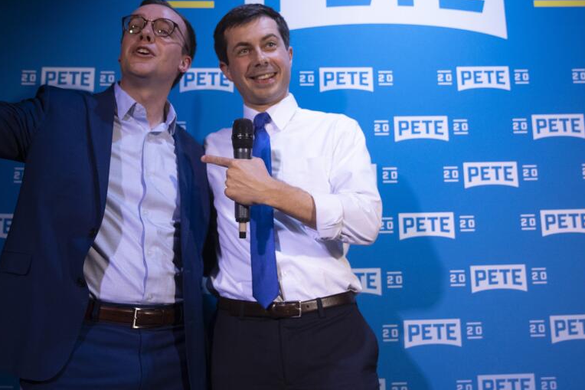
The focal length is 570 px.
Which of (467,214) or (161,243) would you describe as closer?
(161,243)

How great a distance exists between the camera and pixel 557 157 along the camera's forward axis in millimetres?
2690

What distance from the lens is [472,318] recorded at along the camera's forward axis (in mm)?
2551

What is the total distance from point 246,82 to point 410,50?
1055 millimetres

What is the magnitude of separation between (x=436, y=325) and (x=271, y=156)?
1139mm

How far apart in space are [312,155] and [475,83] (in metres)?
1.15

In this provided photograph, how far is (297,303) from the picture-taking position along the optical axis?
184cm

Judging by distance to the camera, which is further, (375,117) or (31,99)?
(375,117)

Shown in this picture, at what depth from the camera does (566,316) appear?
2581mm

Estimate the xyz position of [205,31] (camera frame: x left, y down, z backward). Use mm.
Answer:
(416, -782, -2674)

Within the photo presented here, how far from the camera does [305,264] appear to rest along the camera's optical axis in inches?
74.3

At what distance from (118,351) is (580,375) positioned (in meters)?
1.99

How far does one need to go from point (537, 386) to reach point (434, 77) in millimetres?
1446

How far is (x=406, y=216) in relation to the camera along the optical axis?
8.50ft

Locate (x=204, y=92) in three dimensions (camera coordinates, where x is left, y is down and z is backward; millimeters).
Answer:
(411, -477, -2604)

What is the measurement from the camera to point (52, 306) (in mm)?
1613

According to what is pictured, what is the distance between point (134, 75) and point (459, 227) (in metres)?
1.57

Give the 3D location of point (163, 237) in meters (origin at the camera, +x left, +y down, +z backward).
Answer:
(0.41, 0.14, -1.81)

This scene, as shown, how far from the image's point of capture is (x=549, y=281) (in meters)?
2.60

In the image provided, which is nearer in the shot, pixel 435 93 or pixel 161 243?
pixel 161 243

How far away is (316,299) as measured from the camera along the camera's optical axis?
1.85m
